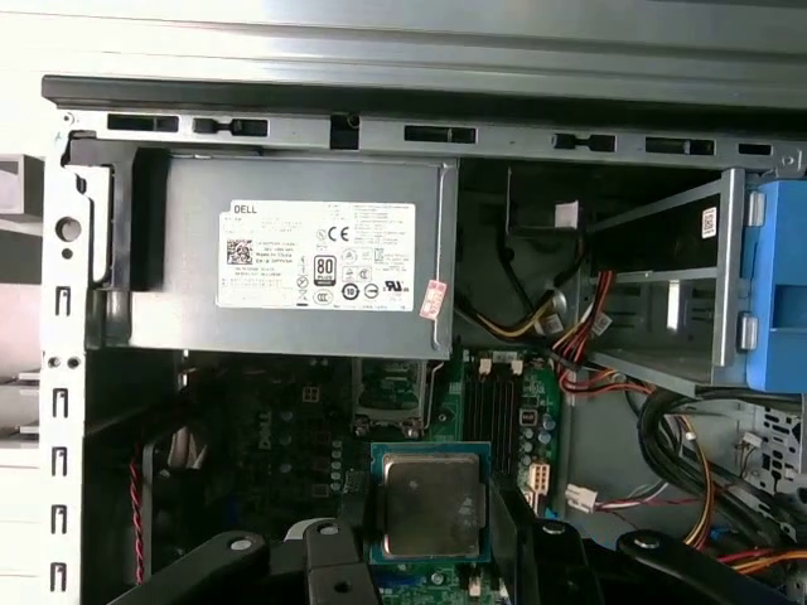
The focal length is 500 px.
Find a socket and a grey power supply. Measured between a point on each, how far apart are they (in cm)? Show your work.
Socket: at (391, 387), depth ≈ 34.2 cm
Grey power supply: at (304, 270), depth ≈ 19.8 cm
Difference in the image plane ≈ 7.6 cm
Depth difference = 34.2 - 19.8 = 14.4 cm
Straight-line distance = √(difference in the image plane² + depth difference²) = √(7.6² + 14.4²) = 16.3 cm
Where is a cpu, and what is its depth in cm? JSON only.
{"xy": [431, 506], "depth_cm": 15.3}
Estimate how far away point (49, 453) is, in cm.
18.4
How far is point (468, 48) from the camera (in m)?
0.348
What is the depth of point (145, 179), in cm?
19.3
